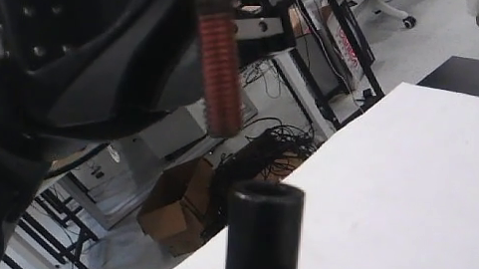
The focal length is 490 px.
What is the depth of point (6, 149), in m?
0.229
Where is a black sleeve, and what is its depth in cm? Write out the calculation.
Position in the image: (263, 252)
Endpoints: (226, 255), (297, 261)
Size in pixels = sqrt((297 - 226)^2 + (261 - 255)^2) = 71 px
Physical size: about 1.7 cm
Depth = focal length * physical size / size in pixels = 490 * 1.7 / 71 = 11.7 cm
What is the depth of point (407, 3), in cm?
298.8
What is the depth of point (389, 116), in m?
0.714
